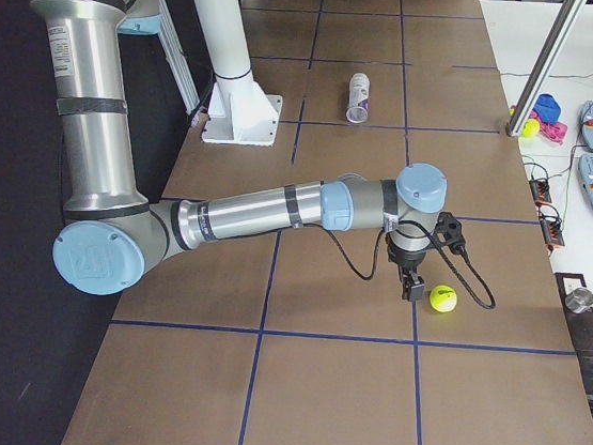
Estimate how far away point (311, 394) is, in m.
0.935
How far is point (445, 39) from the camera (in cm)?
180.8
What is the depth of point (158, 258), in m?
0.662
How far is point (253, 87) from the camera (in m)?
1.342
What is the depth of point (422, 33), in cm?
183.9
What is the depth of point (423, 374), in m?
0.959
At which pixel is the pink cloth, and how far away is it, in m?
(558, 131), 1.579 m
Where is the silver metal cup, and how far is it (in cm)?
(580, 300), 108.3 cm
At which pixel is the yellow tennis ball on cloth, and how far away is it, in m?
(531, 127), 1.551 m
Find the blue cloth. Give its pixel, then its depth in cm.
(547, 108), 164.8 cm
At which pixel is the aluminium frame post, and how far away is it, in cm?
(546, 66), 119.9 cm
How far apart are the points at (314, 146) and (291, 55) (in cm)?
56.6
